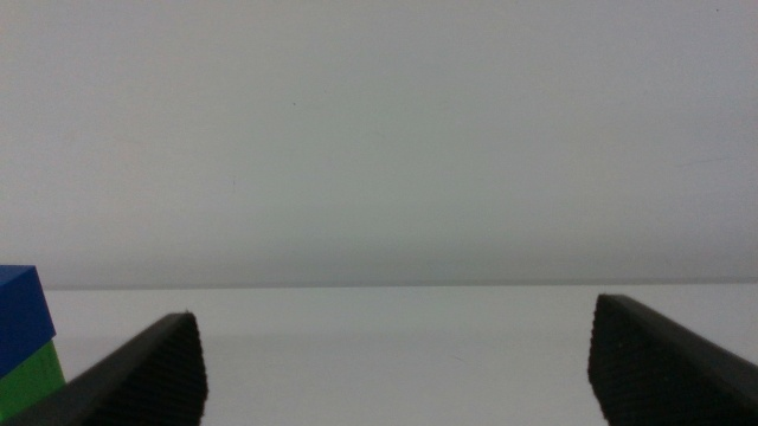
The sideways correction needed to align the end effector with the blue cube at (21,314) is twenty-two centimetres to the left.
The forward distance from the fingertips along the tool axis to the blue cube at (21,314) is eighteen centimetres.
